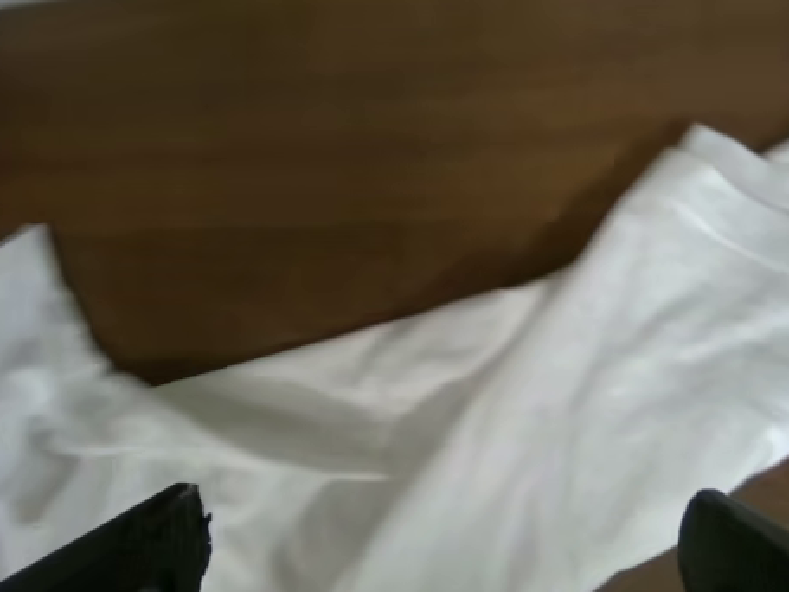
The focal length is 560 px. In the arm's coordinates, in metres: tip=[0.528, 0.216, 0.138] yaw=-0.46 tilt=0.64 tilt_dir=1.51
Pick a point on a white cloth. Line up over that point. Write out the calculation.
White cloth: at (450, 461)
Where the gripper would land: (540, 447)
Gap right in the image ≈ -0.037 m
Gap up in the image ≈ -0.006 m
Image right, in the arm's axes = (cos(yaw), sin(yaw)) = (cos(-0.46), sin(-0.46)) = (0.896, -0.444)
Image up, in the arm's axes = (-sin(yaw), cos(yaw)) = (0.444, 0.896)
Move = gap right * image right + gap up * image up = -0.037 * (0.896, -0.444) + (-0.006) * (0.444, 0.896) = (-0.036, 0.011) m
Goal = tip + move = (0.528, 0.216) + (-0.036, 0.011) = (0.492, 0.227) m
Length of the move = sqrt((-0.036)^2 + 0.011^2) = 0.038 m
Already lined up (within 0.02 m)? 0.038 >= 0.02, so no
